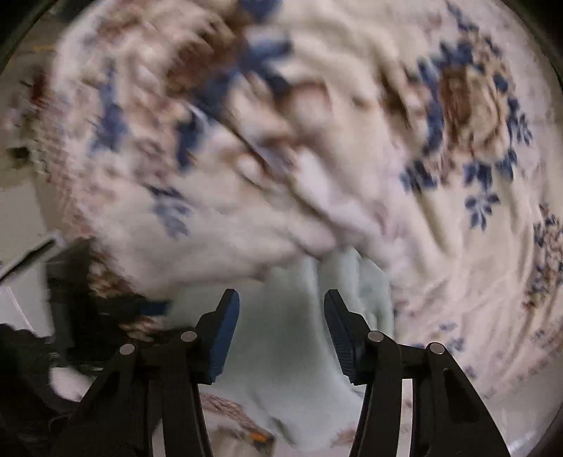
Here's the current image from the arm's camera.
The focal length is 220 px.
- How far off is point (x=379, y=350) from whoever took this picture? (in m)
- Close to 0.061 m.
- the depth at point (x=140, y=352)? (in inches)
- It's roughly 2.3 in from the lens.
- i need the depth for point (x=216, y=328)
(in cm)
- 8.1 cm, roughly.
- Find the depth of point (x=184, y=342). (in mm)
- Somewhere near 67 mm.
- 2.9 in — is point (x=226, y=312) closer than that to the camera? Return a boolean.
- false
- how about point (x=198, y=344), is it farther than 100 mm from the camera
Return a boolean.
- false
